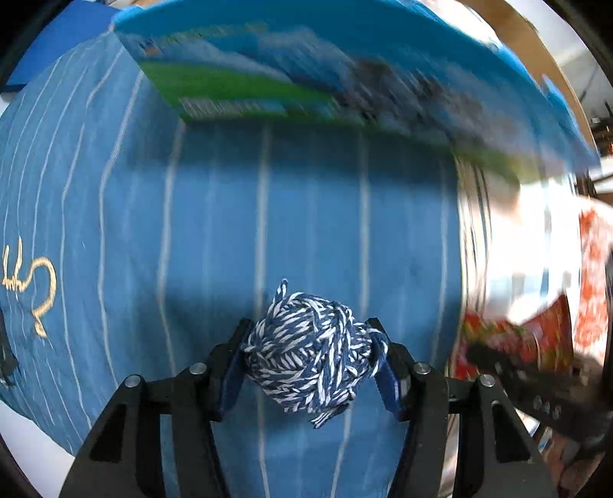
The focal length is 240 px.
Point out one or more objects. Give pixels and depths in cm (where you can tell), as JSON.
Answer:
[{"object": "red packet", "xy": [517, 336]}, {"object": "blue-and-white yarn ball", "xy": [310, 355], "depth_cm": 8.3}, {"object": "blue striped bedspread", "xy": [192, 238], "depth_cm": 14.4}]

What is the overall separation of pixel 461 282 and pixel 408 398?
0.14 metres

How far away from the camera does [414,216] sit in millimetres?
161

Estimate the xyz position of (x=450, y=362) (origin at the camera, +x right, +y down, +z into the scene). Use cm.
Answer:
(12.6, 9.0, 16.6)

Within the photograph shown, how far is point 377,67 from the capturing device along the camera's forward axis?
0.08 meters

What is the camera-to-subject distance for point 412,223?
0.16 metres

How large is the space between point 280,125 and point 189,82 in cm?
7.4

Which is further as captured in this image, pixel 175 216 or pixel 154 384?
pixel 175 216

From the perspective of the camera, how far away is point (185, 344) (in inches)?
5.68

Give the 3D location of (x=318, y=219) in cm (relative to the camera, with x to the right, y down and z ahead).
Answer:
(0.7, -2.6, 15.3)

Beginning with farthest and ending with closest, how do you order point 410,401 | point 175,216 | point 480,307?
point 480,307, point 175,216, point 410,401

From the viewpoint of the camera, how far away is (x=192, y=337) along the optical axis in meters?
0.14

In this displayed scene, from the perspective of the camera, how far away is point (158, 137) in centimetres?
14.0

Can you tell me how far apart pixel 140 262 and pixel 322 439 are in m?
0.20

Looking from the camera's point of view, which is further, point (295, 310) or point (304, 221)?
point (304, 221)

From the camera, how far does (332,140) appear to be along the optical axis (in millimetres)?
153

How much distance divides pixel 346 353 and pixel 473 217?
0.561 feet

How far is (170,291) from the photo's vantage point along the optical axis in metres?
0.14
